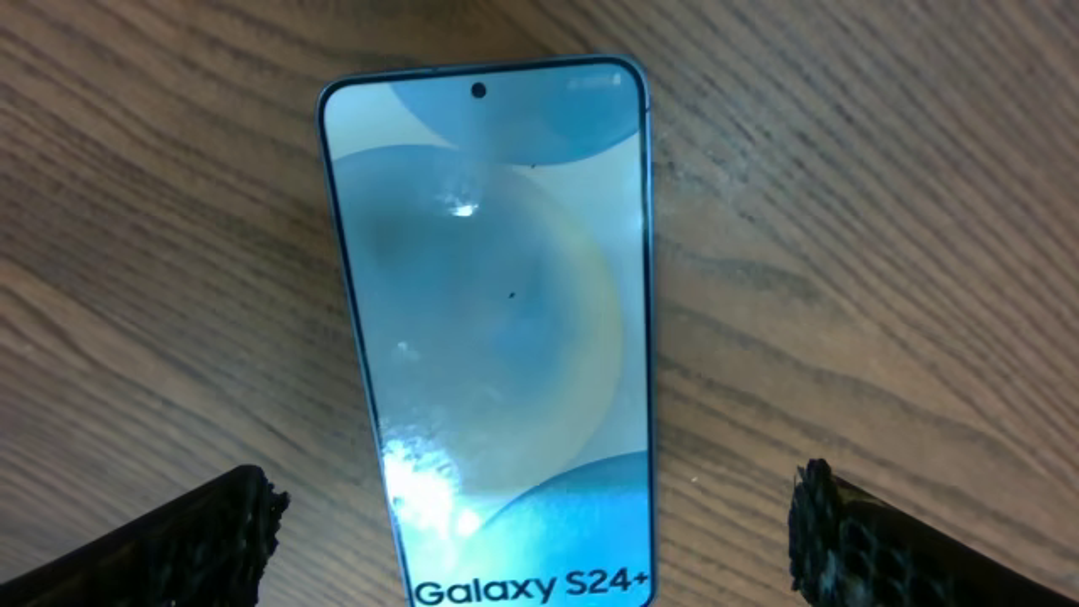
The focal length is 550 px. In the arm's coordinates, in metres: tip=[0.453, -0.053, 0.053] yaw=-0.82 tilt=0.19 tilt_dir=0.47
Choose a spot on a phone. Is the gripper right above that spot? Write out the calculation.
Phone: at (489, 159)
Where the gripper would land: (527, 383)
Offset right in the image ≈ -0.009 m
Offset up in the image ≈ 0.056 m
Image right, in the arm's axes = (cos(yaw), sin(yaw)) = (cos(-0.82), sin(-0.82)) = (0.682, -0.731)
Image up, in the arm's axes = (-sin(yaw), cos(yaw)) = (0.731, 0.682)
Move = offset right × image right + offset up × image up = -0.009 × (0.682, -0.731) + 0.056 × (0.731, 0.682) = (0.035, 0.045) m
New position = tip + move = (0.453, -0.053) + (0.035, 0.045) = (0.488, -0.008) m
Length of the move = √(0.035² + 0.045²) = 0.057 m
Lined up (within 0.02 m)? 0.057 ≥ 0.02, so no
